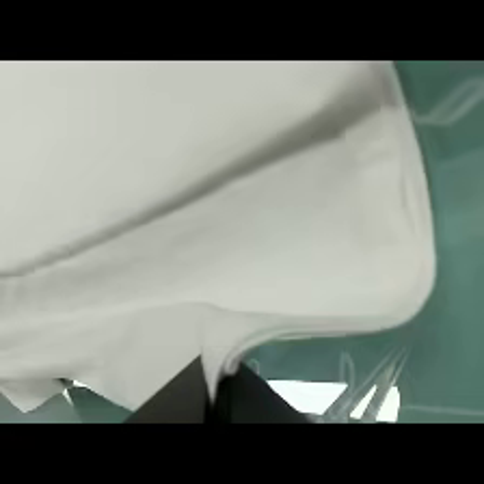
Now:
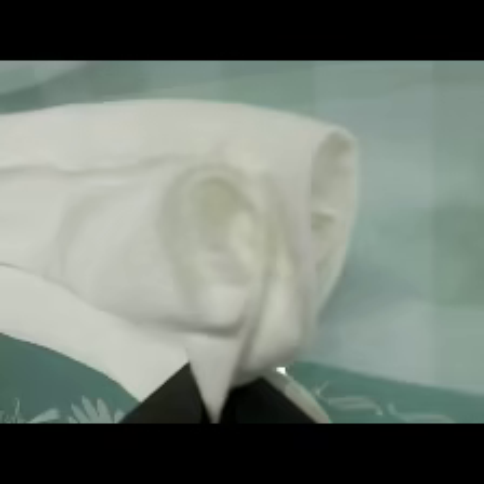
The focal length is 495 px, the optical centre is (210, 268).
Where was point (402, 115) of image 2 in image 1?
out of view
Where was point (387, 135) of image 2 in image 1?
out of view
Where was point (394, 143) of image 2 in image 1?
out of view
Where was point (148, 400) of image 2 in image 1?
on the gripper
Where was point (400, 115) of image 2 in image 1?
out of view
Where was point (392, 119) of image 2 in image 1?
out of view
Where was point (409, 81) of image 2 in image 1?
out of view
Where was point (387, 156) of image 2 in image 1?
out of view
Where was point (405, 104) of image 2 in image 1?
out of view
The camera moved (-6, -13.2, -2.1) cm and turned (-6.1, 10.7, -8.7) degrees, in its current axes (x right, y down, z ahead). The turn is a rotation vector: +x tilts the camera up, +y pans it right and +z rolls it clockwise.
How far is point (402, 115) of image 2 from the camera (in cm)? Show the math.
Match in image 1: out of view, so can't triangulate
Depth ≈ 18.0 cm
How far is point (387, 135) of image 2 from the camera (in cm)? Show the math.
Match in image 1: out of view, so can't triangulate
Depth ≈ 18.6 cm
